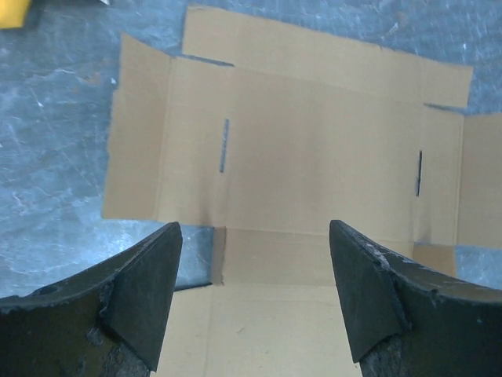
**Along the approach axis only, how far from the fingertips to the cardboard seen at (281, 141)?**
186mm.

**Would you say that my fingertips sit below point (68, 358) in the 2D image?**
No.

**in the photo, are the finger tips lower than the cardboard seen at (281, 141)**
Yes.

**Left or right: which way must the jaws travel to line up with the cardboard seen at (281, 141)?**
Right.

